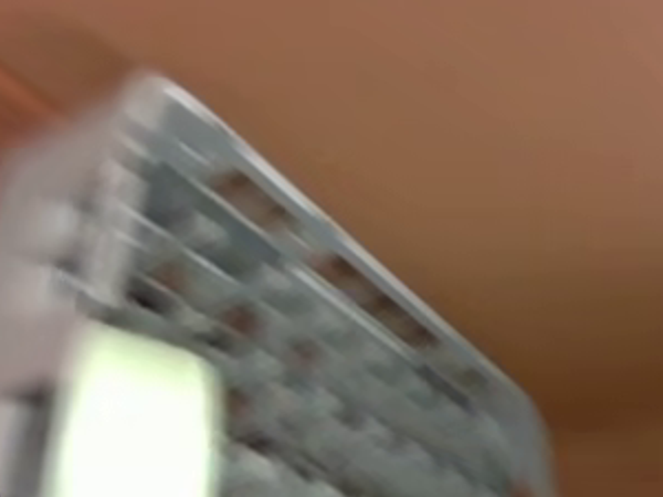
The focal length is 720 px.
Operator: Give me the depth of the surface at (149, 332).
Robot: Along the camera's viewing axis, the surface at (149, 332) is 39.1 centimeters out.
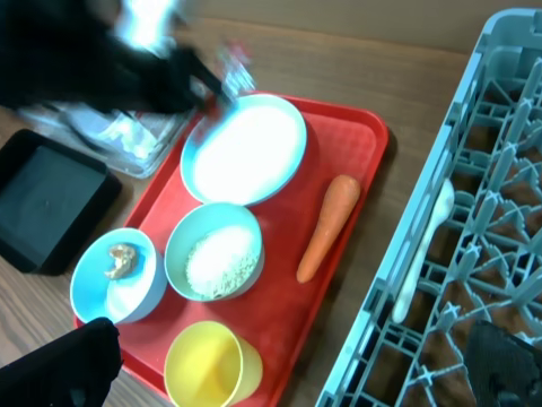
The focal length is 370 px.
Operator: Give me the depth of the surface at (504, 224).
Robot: Along the camera's viewing axis, the surface at (504, 224) is 35.5 centimeters out.
